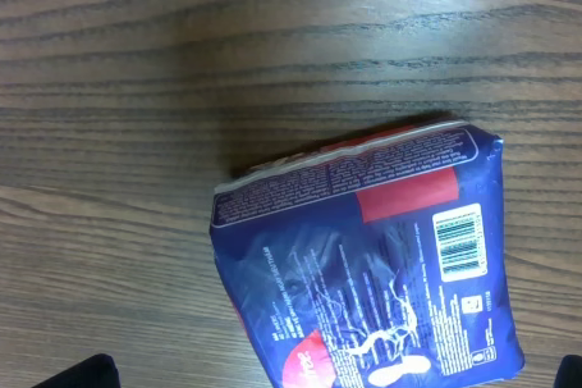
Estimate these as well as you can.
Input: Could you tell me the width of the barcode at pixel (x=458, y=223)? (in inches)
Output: 0.8
